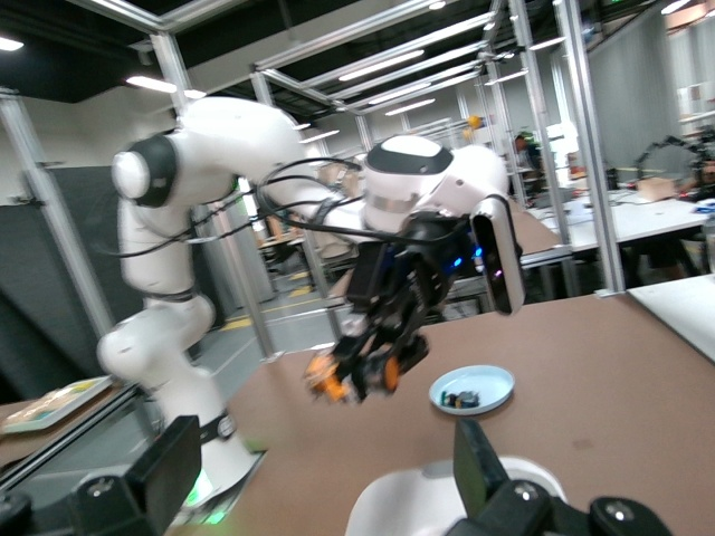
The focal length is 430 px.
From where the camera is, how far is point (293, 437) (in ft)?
3.32

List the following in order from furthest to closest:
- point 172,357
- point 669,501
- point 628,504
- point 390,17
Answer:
point 390,17, point 172,357, point 669,501, point 628,504

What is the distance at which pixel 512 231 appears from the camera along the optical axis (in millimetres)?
427

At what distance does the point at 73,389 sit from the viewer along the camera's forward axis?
162.4 cm

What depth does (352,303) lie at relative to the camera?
475 millimetres

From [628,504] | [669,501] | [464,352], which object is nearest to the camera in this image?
[628,504]

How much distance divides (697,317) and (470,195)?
2.885 ft

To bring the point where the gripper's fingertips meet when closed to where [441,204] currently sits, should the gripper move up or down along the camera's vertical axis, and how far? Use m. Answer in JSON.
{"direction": "up", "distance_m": 0.130}

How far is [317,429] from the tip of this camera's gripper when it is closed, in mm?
911

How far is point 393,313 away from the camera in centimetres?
46.4

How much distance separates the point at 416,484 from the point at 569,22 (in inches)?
46.36

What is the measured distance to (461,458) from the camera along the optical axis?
13.6 cm

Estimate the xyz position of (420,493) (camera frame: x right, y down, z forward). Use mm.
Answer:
(71, 265, 509)

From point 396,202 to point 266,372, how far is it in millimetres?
1122

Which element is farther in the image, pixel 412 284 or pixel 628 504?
pixel 412 284

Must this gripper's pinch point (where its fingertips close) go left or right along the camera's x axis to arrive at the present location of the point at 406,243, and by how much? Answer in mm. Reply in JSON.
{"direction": "right", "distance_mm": 60}

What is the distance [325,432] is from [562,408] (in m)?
0.51

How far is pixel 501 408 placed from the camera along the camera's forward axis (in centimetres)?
88.6

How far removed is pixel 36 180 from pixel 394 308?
1.57 m

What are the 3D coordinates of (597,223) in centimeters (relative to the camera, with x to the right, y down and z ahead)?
(68.8, -13.3, 124.8)

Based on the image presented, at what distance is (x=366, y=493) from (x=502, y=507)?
0.49 meters

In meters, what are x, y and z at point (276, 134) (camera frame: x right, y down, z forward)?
(-0.121, -0.195, 0.621)

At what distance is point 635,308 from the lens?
1136 mm

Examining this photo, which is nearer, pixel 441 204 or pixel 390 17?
pixel 441 204

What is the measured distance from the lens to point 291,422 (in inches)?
42.58

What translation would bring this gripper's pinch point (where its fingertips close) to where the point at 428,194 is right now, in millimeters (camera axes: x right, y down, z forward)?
(85, -142, 309)

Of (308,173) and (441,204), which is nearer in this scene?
(441,204)
